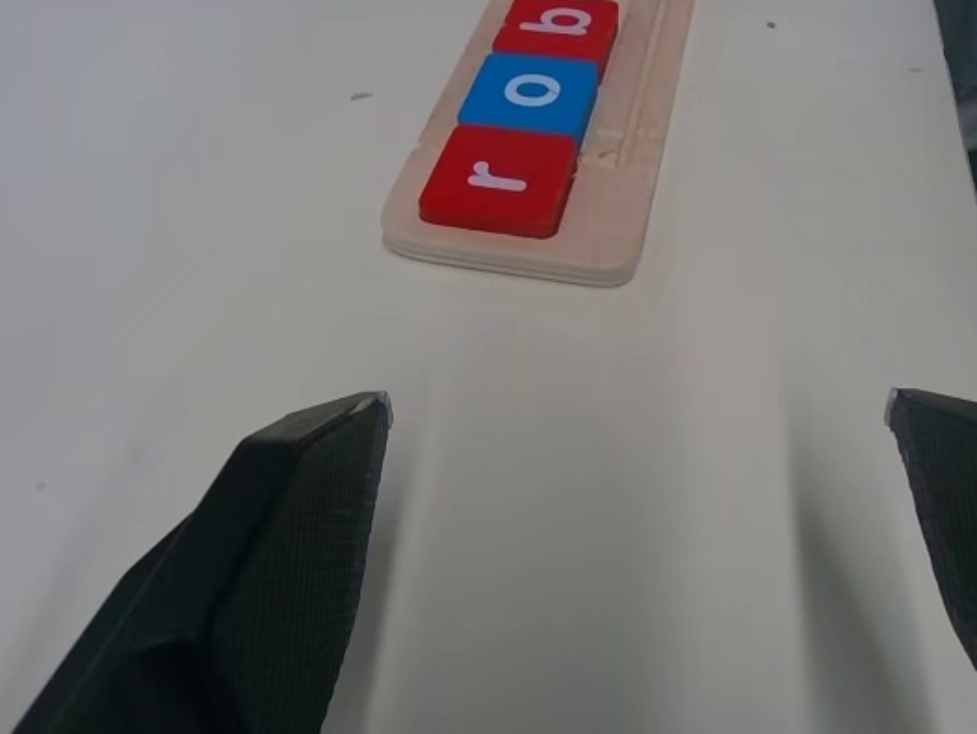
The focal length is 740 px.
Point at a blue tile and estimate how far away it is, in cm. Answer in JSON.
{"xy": [530, 93], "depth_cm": 20.1}
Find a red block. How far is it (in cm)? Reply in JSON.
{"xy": [500, 179], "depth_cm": 18.3}
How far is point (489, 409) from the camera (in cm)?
15.8
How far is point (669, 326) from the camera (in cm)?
17.1
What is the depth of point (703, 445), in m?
0.154
